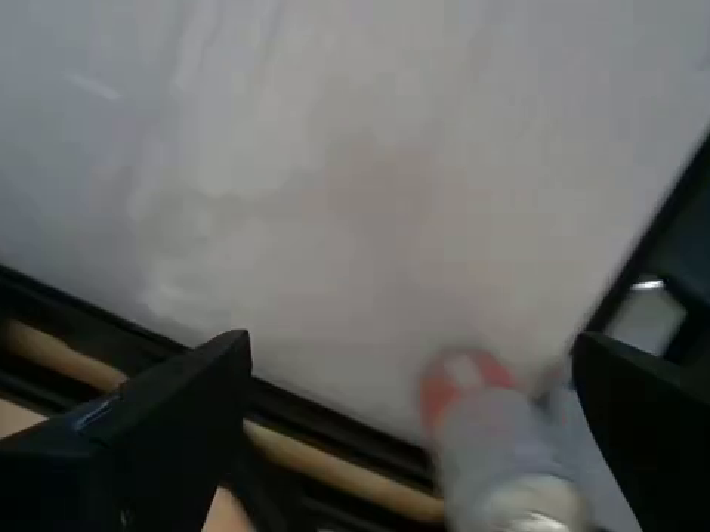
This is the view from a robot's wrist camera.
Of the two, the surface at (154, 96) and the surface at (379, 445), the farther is the surface at (379, 445).
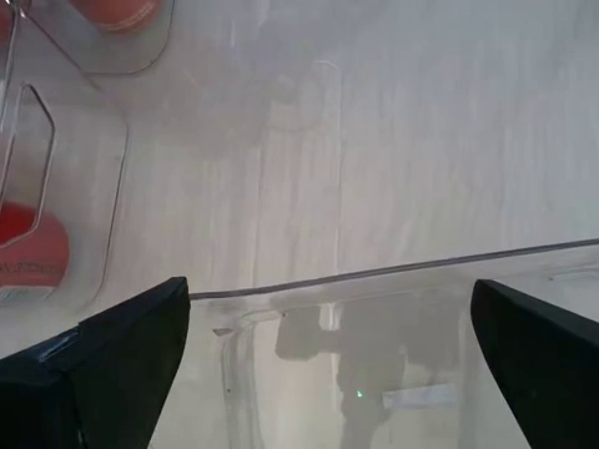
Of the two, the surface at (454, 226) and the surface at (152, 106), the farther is the surface at (152, 106).
